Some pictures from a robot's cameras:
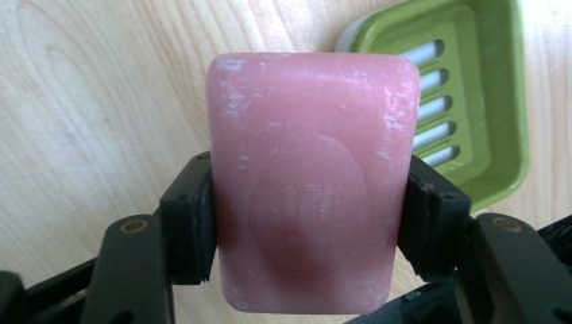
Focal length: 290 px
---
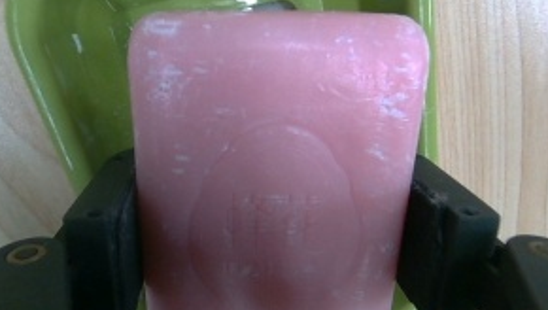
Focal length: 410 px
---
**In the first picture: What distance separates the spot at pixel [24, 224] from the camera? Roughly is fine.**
168 millimeters

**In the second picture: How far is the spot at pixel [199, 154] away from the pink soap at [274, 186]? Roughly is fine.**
15 millimeters

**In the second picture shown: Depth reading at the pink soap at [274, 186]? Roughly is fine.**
78 millimeters

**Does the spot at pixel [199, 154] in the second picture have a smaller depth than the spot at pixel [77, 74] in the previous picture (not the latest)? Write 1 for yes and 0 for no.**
1

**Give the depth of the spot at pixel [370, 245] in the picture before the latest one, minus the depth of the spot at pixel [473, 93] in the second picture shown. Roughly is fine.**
-67 millimeters

